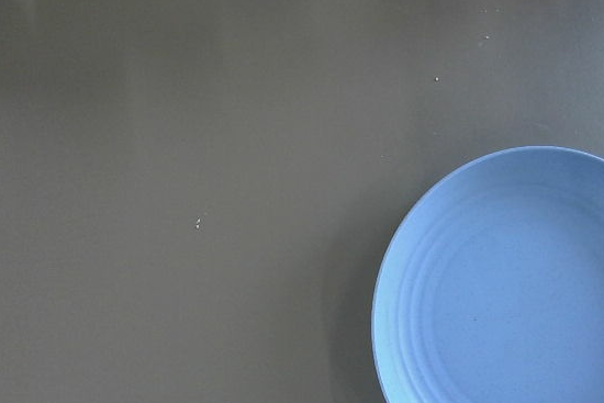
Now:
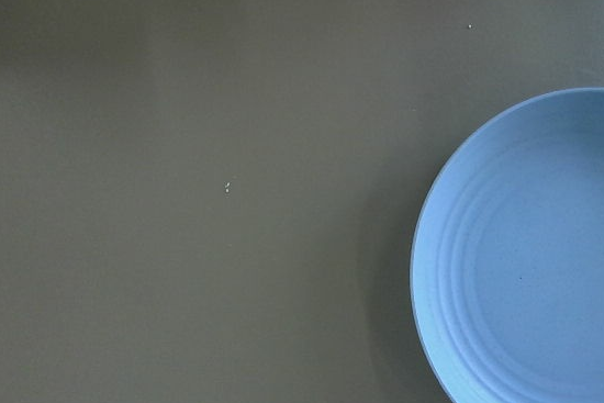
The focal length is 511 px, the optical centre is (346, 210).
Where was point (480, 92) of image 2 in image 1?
[444, 142]
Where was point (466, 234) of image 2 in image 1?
[426, 276]
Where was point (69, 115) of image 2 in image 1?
[42, 144]
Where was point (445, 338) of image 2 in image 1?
[402, 376]
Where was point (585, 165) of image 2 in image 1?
[538, 215]
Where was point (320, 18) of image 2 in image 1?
[296, 62]
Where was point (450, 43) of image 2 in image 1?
[419, 93]
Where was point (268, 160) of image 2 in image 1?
[240, 198]
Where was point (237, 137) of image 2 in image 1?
[211, 174]
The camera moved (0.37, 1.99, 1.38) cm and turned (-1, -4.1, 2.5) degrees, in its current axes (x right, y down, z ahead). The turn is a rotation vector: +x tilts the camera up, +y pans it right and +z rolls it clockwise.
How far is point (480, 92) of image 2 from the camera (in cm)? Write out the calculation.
Same point in image 1: (444, 142)
Lens distortion: small
With the camera's turn undone = (444, 142) rotated by (1, 4.1, -2.5) degrees = (479, 127)
Parallax in y = 127 - 92 = 35 px
Pixels from centre = 127 - 210 = -83 px
Depth = (focal length · move down - pixels from centre · move ahead) / parallax = (511 · 1.99 - (-83) · 1.38) / 35 = (1016.89 - (-114.54)) / 35 = 1131.43 / 35 = 32.3 cm
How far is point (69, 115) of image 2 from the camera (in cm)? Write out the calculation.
Same point in image 1: (42, 144)
Lens distortion: small
With the camera's turn undone = (42, 144) rotated by (1, 4.1, -2.5) degrees = (86, 150)
Parallax in y = 150 - 115 = 35 px
Pixels from centre = 150 - 210 = -60 px
Depth = (focal length · move down - pixels from centre · move ahead) / parallax = (511 · 1.99 - (-60) · 1.38) / 35 = (1016.89 - (-82.8)) / 35 = 1099.69 / 35 = 31.4 cm
